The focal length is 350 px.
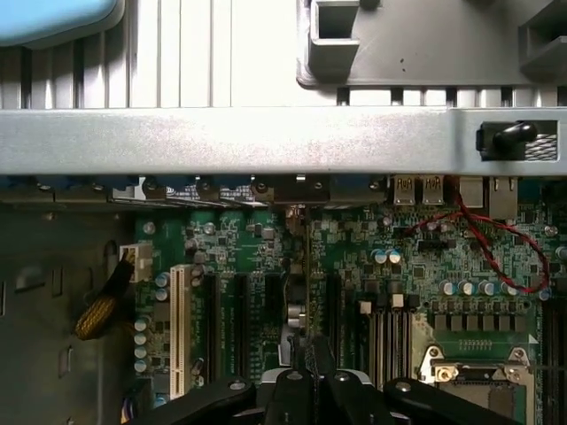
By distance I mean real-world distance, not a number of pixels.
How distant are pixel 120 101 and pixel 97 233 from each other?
10.6cm

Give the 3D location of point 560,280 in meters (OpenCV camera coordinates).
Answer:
(0.184, 0.042, 0.228)

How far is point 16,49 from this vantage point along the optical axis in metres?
0.259

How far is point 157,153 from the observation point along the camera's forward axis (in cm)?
8.6

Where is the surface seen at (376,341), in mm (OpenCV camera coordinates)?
(61, 81, 226)

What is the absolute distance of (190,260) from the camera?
0.784ft

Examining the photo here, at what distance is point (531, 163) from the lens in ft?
0.280

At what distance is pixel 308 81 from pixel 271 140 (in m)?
0.185

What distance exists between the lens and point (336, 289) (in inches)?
8.91

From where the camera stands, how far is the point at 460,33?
0.248m

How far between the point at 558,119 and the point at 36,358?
21.7cm

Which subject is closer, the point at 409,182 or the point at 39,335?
the point at 39,335

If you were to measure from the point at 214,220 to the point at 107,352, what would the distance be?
0.351 ft

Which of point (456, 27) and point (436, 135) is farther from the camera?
point (456, 27)

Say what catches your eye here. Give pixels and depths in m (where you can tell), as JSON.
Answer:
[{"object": "yellow braided cable", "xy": [100, 310]}, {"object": "red twisted wire", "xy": [496, 249]}, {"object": "gpu", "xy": [297, 305], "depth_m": 0.176}]

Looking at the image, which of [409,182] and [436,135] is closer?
[436,135]

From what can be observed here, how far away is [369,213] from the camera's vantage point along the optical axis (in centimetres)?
23.5

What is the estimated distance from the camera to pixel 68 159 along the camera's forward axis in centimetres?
8.7
